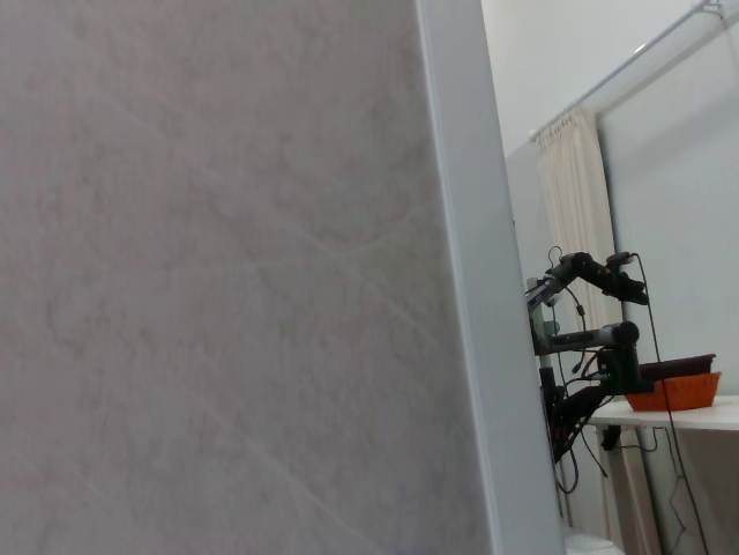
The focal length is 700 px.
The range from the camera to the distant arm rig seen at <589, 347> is 71 inches.
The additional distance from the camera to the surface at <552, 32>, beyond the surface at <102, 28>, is 109 inches.
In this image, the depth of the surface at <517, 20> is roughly 142 inches.
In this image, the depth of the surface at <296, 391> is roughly 21 inches.
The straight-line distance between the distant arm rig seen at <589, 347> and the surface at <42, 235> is 60 inches.
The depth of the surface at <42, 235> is 20 inches.
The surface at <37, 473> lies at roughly 19 inches from the camera.
